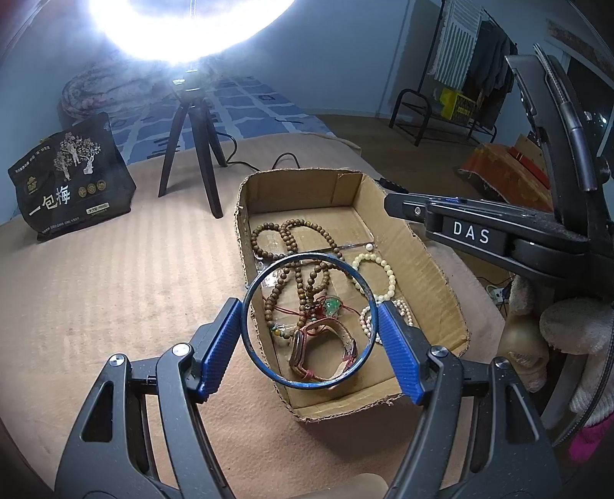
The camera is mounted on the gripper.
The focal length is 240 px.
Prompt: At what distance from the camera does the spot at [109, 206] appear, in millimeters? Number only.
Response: 265

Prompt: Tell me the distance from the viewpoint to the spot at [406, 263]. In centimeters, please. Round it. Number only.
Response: 25

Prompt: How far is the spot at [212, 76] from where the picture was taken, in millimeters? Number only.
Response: 765

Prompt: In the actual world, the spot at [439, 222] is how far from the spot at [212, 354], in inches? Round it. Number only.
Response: 4

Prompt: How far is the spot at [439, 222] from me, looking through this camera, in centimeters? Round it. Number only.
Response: 10

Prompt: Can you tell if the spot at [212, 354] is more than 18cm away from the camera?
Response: No.

